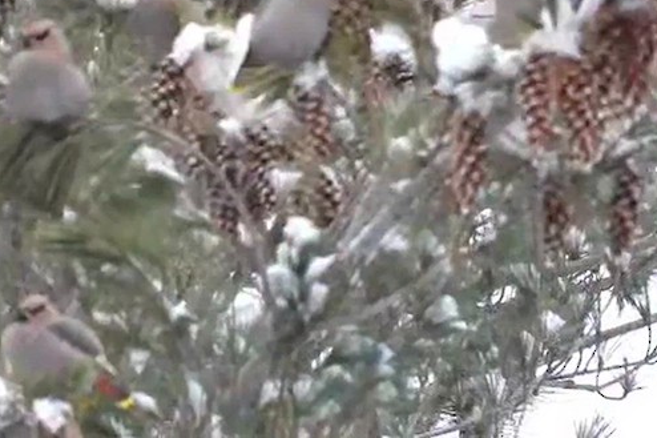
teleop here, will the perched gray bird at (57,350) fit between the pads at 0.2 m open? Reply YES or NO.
YES

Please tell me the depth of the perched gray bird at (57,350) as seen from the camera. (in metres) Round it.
1.9

